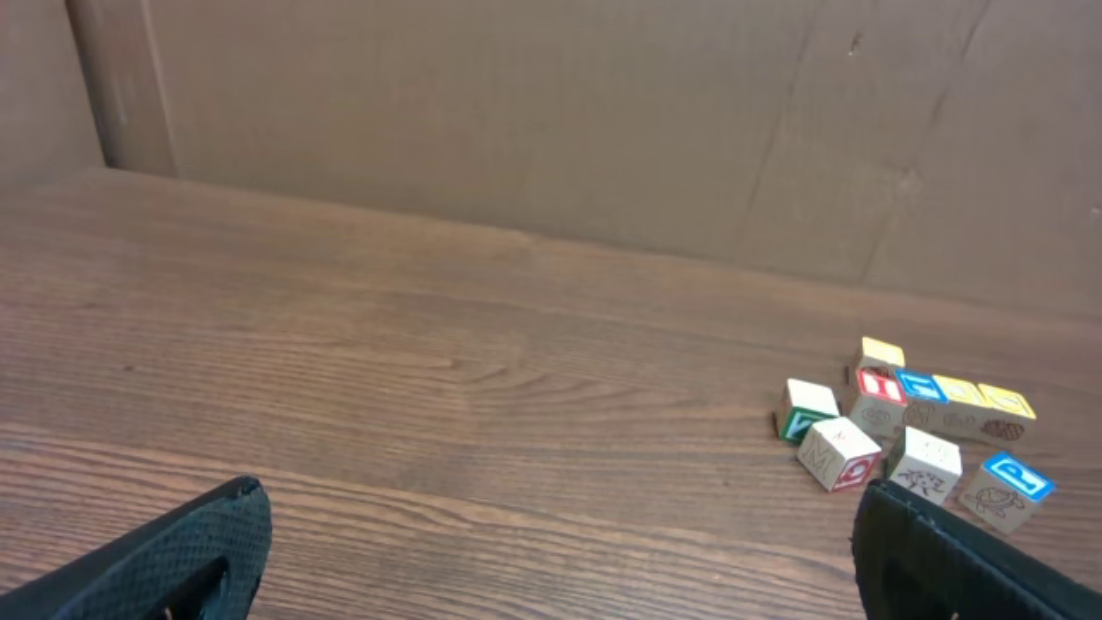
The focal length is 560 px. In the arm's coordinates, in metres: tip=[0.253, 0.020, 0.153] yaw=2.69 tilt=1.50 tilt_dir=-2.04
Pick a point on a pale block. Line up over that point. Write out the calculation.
Pale block: pixel (810, 405)
Spot straight below the gripper: below the picture
Error right in the picture ≈ 0.190 m
Error up in the picture ≈ 0.217 m
Picture right, in the arm's axes = (cos(yaw), sin(yaw)) = (cos(2.69), sin(2.69)) = (-0.900, 0.436)
Picture up, in the arm's axes = (-sin(yaw), cos(yaw)) = (-0.436, -0.900)
Move = error right × picture right + error up × picture up = 0.190 × (-0.900, 0.436) + 0.217 × (-0.436, -0.900) = (-0.266, -0.112) m
Target = tip + move = (0.253, 0.020) + (-0.266, -0.112) = (-0.013, -0.092) m
Length of the move = √((-0.266)² + (-0.112)²) = 0.289 m
Already lined up (within 0.02 m)? 0.289 ≥ 0.02, so no
